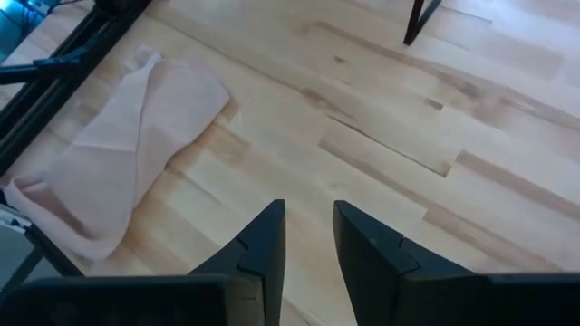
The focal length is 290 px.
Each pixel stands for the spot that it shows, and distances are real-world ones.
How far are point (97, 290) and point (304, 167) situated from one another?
356 mm

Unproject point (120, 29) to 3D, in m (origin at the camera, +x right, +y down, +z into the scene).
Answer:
(-0.293, -0.234, 0.509)

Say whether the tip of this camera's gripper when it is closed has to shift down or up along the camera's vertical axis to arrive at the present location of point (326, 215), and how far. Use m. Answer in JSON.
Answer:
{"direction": "down", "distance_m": 0.045}

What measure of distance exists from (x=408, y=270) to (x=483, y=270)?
0.330 metres

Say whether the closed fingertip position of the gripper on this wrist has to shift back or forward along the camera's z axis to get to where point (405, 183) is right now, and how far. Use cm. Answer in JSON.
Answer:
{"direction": "forward", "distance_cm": 25.0}

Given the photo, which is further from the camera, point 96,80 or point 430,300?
point 96,80

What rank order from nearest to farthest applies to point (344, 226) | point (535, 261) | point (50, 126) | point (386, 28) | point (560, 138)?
point (344, 226) < point (535, 261) < point (560, 138) < point (386, 28) < point (50, 126)

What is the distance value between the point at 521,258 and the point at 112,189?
0.486 meters

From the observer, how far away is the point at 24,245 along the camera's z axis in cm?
42.6

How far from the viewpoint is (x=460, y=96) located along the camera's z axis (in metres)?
0.379

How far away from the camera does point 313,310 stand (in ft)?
1.103

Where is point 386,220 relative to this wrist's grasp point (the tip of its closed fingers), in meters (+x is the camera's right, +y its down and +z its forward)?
(0.105, 0.049, 0.241)

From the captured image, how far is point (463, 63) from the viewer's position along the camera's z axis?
0.391 meters

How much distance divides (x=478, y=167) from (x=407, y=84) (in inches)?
5.39

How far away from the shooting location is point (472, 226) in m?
0.332

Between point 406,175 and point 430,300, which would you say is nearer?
point 430,300

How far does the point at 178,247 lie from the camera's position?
15.20 inches

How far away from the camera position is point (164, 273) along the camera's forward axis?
0.380 meters

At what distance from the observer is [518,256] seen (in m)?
0.316

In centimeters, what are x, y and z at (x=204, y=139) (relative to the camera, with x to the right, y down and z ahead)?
(-12.2, -3.6, 42.6)

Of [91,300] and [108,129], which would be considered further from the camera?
[108,129]

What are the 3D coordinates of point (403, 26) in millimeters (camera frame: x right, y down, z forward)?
(165, -198, 424)

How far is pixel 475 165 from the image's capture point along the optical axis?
351mm

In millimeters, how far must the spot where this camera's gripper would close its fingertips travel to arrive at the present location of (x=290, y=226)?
266

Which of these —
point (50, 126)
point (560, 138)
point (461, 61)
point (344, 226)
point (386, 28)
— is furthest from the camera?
point (50, 126)

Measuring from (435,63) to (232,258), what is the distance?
0.425m

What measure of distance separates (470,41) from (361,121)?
0.189 meters
